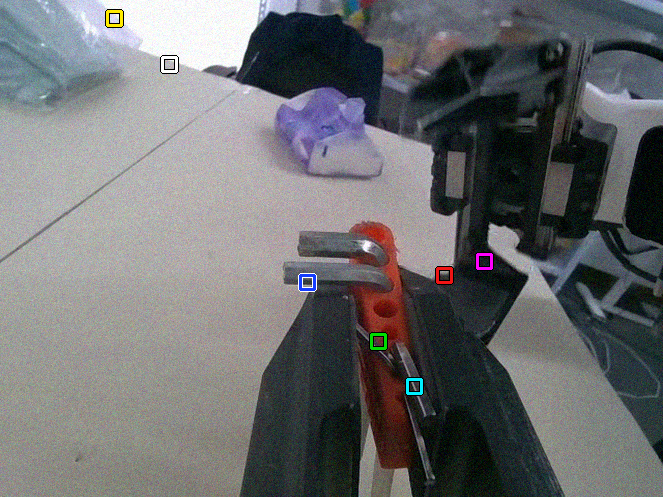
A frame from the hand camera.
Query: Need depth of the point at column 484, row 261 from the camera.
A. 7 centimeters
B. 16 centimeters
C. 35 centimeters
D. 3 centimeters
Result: B.
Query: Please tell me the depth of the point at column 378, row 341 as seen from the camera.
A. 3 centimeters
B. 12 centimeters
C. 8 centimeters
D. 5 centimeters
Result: C.
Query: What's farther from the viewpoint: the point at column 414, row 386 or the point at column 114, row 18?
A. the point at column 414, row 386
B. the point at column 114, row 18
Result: B.
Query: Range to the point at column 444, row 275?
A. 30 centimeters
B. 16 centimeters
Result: B.
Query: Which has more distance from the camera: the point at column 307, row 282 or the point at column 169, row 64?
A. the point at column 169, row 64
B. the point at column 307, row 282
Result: A.
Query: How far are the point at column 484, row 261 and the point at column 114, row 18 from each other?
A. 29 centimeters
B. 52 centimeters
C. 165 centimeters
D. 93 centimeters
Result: B.
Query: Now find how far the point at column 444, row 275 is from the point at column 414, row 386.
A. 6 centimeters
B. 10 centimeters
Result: B.
